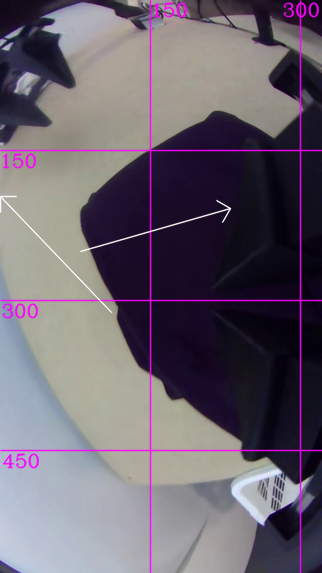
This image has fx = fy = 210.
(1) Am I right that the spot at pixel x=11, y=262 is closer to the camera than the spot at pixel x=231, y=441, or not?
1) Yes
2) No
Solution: 2) No
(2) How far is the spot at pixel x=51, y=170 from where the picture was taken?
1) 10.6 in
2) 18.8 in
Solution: 1) 10.6 in
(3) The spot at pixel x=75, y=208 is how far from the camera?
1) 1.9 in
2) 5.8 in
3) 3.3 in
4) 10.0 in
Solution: 4) 10.0 in
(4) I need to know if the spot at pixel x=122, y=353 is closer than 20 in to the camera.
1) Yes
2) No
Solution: 1) Yes
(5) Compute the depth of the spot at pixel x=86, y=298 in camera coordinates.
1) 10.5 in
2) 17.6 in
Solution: 1) 10.5 in
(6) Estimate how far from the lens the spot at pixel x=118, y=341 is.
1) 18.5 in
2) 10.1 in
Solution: 2) 10.1 in
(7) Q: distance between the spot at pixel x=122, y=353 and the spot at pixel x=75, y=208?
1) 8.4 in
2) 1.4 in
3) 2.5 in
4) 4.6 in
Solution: 1) 8.4 in
